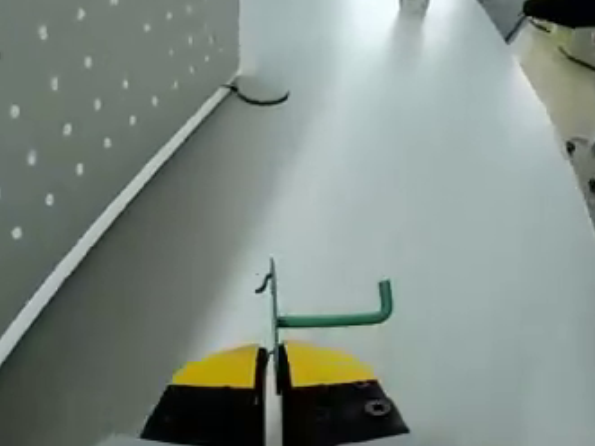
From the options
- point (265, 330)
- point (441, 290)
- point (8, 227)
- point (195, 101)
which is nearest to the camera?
point (8, 227)

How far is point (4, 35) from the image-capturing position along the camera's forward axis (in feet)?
0.339

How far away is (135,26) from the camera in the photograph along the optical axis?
183mm

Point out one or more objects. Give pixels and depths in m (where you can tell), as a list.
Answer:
- green hook [326,321]
- bench [439,178]: 0.281 m

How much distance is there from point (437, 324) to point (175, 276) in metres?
0.148

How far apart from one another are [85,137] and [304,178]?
0.150 m

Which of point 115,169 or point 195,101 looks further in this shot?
point 195,101

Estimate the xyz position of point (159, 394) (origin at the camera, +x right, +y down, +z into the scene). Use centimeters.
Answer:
(-6.2, 8.2, 15.7)

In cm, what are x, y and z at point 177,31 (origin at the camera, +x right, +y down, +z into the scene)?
(-8.2, -13.0, 22.8)

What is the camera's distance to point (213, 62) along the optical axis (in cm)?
29.6

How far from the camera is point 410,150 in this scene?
30.4cm

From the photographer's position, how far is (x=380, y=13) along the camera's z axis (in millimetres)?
583

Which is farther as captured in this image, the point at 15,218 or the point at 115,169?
the point at 115,169

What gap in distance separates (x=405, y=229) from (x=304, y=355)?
16.0cm

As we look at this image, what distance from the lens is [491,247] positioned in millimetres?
236

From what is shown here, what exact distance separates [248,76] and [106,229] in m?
0.226

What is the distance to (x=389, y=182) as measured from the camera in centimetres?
27.3

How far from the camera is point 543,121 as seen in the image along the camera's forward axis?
1.218 feet
